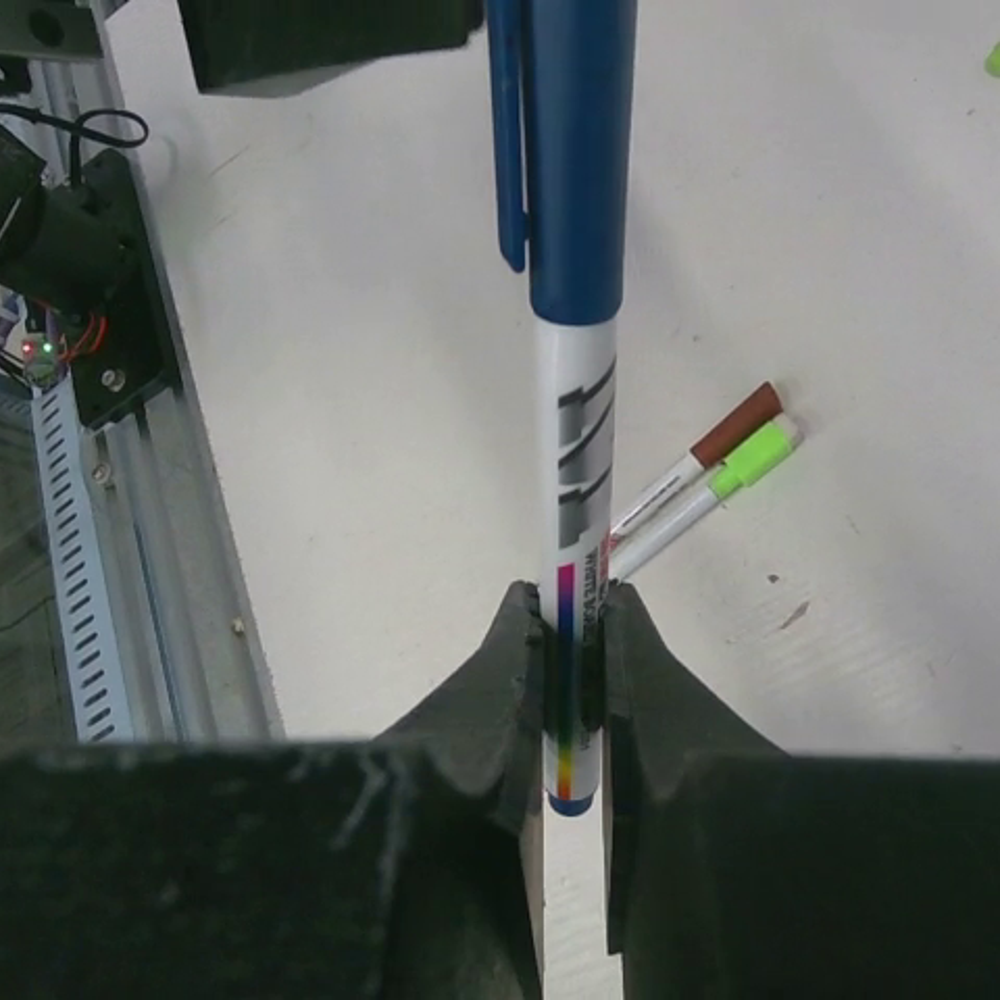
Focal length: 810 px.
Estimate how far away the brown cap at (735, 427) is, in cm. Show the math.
Actual size ≈ 4.0 cm
Edge pixels: (696, 458), (776, 395)
Size in pixels = sqrt((776 - 696)^2 + (458 - 395)^2) = 102 px
Depth = focal length * actual size / size in pixels = 810 * 4.0 / 102 = 31.8 cm
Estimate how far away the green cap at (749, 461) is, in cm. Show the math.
Actual size ≈ 4.0 cm
Edge pixels: (713, 492), (793, 426)
Size in pixels = sqrt((793 - 713)^2 + (492 - 426)^2) = 104 px
Depth = focal length * actual size / size in pixels = 810 * 4.0 / 104 = 31.2 cm
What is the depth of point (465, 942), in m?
0.049
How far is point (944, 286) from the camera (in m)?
0.318
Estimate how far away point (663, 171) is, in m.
0.379
